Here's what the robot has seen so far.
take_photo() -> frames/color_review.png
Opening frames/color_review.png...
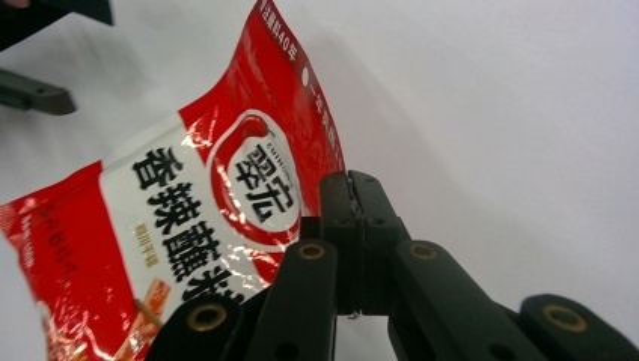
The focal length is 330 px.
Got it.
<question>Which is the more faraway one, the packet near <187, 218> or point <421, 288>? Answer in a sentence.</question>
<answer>Of the pair the packet near <187, 218> and point <421, 288>, the one farther out is the packet near <187, 218>.</answer>
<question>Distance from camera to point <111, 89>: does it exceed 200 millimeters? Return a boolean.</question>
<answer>True</answer>
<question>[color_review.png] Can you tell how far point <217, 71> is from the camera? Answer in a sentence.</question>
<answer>The photo places point <217, 71> at a depth of 227 millimeters.</answer>
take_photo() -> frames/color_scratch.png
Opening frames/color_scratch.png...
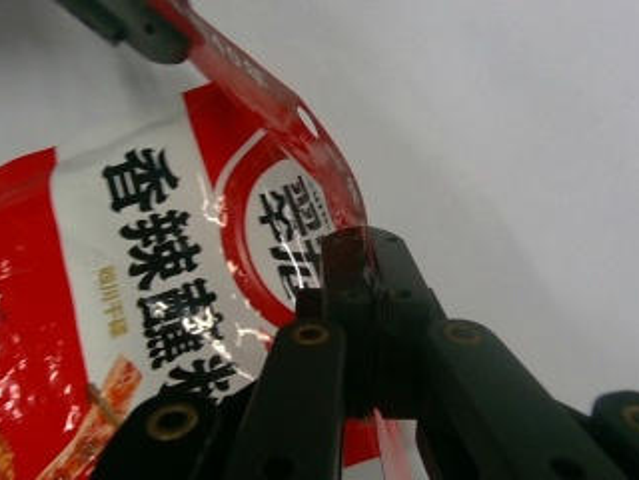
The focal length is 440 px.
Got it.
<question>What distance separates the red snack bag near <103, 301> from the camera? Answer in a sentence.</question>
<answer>The camera's distance to the red snack bag near <103, 301> comes out to 154 millimeters.</answer>
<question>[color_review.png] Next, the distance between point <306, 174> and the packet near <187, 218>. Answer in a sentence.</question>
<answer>As the crow flies, point <306, 174> to the packet near <187, 218> is 72 millimeters.</answer>
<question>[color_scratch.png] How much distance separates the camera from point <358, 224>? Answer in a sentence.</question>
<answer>Point <358, 224> lies at roughly 132 millimeters from the camera.</answer>
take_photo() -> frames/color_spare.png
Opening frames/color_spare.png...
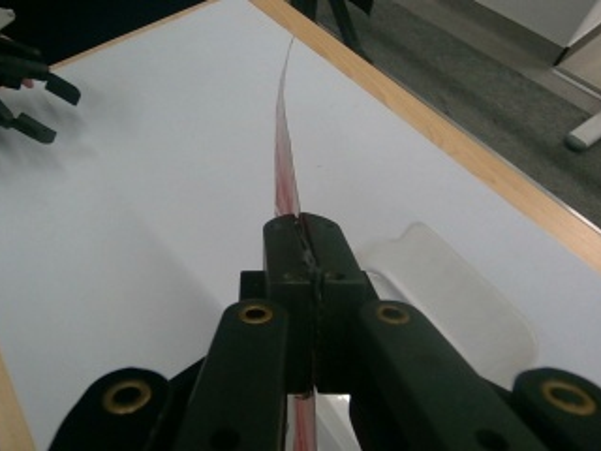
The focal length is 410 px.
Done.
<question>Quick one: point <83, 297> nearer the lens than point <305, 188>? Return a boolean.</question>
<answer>True</answer>
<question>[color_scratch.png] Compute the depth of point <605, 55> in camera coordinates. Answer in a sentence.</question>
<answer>Point <605, 55> is at a depth of 161 millimeters.</answer>
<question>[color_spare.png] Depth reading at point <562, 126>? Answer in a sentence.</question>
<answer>Seen from the camera, point <562, 126> lies at a depth of 1416 millimeters.</answer>
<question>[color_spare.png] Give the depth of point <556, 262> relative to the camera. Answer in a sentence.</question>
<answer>Point <556, 262> has a depth from the camera of 435 millimeters.</answer>
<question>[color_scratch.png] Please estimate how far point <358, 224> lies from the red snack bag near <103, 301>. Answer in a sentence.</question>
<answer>The segment joining point <358, 224> and the red snack bag near <103, 301> has a length of 95 millimeters.</answer>
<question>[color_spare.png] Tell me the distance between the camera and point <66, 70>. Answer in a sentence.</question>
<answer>The photo places point <66, 70> at a depth of 534 millimeters.</answer>
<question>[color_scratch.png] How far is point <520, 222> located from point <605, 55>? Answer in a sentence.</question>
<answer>The distance from point <520, 222> to point <605, 55> is 75 millimeters.</answer>
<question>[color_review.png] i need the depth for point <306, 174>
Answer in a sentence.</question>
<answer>Point <306, 174> appears at a camera distance of 171 millimeters.</answer>
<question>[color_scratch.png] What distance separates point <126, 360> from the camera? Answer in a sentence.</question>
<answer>Along the camera's viewing axis, point <126, 360> is 147 millimeters out.</answer>
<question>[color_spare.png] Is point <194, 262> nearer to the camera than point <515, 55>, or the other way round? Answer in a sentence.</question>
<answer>The nearer to the camera, of point <515, 55> and point <194, 262>, is point <194, 262>.</answer>
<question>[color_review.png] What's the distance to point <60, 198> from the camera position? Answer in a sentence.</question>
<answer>Relative to the camera, point <60, 198> sits at a depth of 197 millimeters.</answer>
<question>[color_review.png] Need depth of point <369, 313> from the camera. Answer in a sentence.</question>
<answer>The photo places point <369, 313> at a depth of 81 millimeters.</answer>
